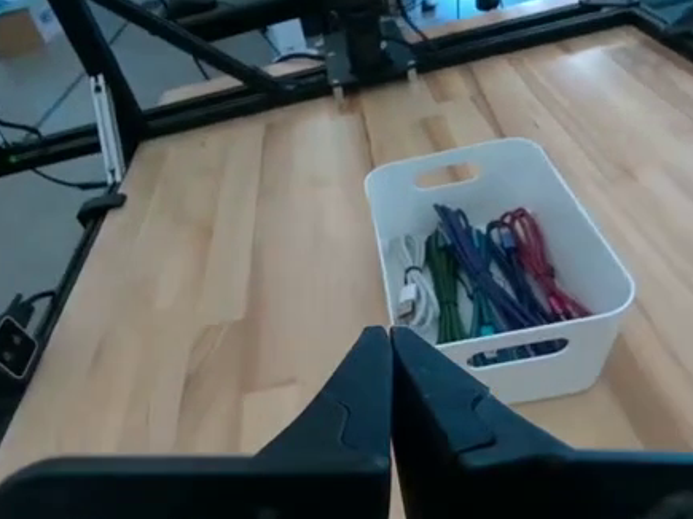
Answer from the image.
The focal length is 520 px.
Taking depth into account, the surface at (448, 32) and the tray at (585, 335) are 26 inches apart.
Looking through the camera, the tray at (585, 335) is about 11 inches away.
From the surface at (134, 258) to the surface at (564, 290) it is 17 inches.
